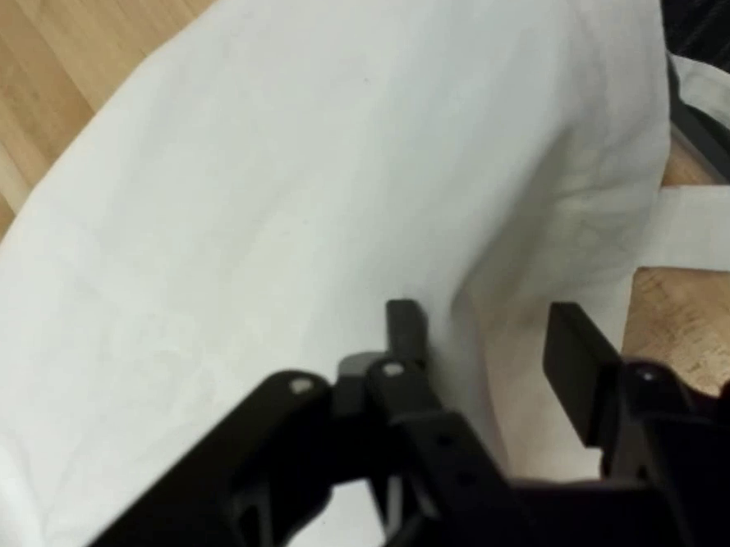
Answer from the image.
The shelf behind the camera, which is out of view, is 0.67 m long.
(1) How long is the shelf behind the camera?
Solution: The shelf behind the camera is 0.67 m long.
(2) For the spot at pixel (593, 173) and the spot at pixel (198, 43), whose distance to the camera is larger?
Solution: The spot at pixel (198, 43)
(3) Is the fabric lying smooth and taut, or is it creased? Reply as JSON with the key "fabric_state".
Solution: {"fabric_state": "creased"}
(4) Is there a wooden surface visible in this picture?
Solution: Yes, there is.
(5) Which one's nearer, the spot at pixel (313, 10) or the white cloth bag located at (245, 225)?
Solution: The spot at pixel (313, 10)
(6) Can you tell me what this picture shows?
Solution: A black robotic gripper is held over a white cloth item with a strap, which is lying on a wooden surface.
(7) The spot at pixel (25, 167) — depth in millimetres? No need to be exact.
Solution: 356 mm
